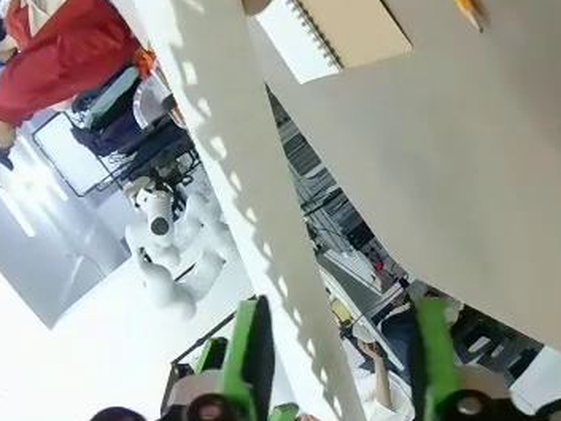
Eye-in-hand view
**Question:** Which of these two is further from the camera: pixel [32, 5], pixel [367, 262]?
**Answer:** pixel [32, 5]

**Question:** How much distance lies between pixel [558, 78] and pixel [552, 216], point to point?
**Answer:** 0.13 m

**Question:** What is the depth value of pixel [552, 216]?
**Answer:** 0.36 m

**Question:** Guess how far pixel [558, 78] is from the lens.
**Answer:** 0.26 m

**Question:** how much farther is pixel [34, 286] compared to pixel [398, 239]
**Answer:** 3.21 m

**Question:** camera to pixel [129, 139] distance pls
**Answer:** 3.72 m

